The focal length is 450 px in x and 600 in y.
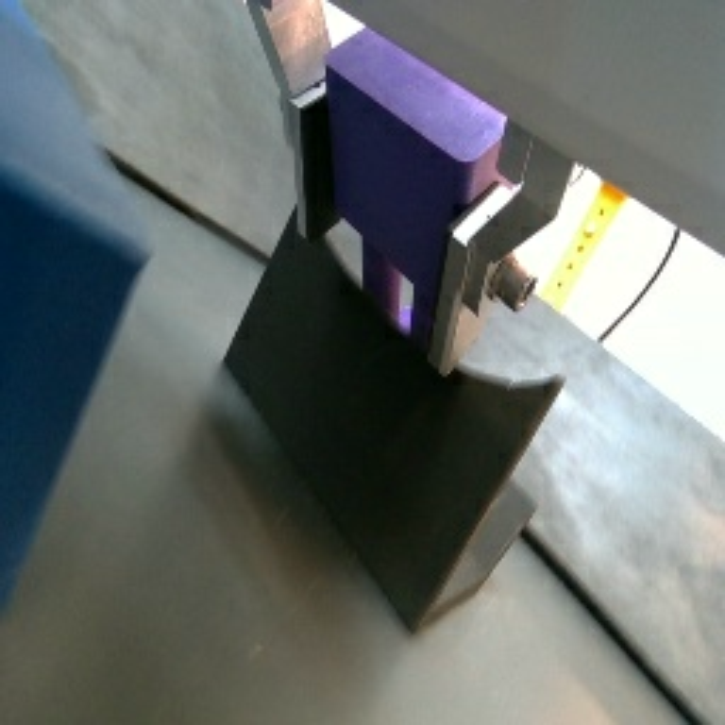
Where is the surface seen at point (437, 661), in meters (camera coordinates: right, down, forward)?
(0.026, 0.069, 0.138)

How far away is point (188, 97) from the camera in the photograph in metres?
0.390

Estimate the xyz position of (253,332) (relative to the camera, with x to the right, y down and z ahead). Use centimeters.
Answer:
(-4.4, -1.1, 19.5)

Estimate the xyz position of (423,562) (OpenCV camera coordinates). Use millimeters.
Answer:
(22, 47, 142)

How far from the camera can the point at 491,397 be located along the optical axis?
138 mm

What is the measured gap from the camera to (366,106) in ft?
0.403

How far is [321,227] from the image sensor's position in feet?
0.517

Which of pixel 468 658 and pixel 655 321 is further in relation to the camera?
pixel 655 321

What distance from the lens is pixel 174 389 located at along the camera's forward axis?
6.02 inches

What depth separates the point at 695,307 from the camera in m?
0.495

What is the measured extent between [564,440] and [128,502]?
36.1cm

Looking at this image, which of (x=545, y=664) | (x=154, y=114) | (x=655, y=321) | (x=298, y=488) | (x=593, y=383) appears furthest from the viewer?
(x=655, y=321)

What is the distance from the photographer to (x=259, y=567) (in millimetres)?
114

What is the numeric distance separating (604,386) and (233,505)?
39.4 centimetres

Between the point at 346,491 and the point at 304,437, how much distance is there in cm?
2.5

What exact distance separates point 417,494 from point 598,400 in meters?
0.328

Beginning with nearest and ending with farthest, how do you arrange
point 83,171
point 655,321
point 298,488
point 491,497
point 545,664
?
point 83,171, point 491,497, point 298,488, point 545,664, point 655,321

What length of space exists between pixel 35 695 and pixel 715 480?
45.5 cm

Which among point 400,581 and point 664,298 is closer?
point 400,581

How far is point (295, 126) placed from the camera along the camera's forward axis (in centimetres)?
13.6

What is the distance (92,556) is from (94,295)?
4.9cm

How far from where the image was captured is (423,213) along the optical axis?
124mm

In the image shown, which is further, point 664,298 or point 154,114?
point 664,298
